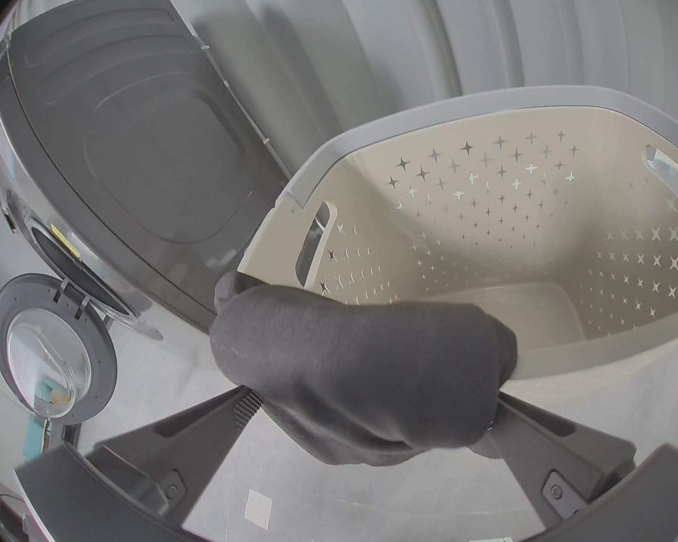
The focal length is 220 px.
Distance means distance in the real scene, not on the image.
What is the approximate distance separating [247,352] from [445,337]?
7.1 centimetres

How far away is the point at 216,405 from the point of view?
0.067 metres

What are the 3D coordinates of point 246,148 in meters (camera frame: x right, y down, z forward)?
(-0.186, -0.243, 0.386)

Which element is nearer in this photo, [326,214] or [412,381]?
[412,381]

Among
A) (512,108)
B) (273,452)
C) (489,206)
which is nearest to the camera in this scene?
(512,108)

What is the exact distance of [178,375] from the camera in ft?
2.321

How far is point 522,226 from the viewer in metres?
0.256

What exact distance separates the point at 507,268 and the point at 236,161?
0.533 m

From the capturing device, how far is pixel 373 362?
0.063 metres

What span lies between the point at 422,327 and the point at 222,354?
3.07 inches

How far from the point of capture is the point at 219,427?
0.064 meters

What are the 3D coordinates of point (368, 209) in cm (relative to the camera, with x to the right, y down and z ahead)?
(4.0, -8.3, 28.6)

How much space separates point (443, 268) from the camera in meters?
0.377

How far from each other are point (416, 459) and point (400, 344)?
359 millimetres

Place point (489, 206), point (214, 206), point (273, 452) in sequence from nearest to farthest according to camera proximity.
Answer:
1. point (489, 206)
2. point (214, 206)
3. point (273, 452)

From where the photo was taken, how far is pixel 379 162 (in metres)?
0.254

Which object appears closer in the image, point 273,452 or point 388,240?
point 388,240

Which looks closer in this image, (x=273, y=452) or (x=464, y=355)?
(x=464, y=355)

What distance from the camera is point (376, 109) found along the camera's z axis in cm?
48.1

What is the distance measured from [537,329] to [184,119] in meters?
0.697

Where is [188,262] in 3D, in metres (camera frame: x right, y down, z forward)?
(-0.203, -0.012, 0.262)

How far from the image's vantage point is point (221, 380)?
0.585m

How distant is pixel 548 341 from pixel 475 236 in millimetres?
241
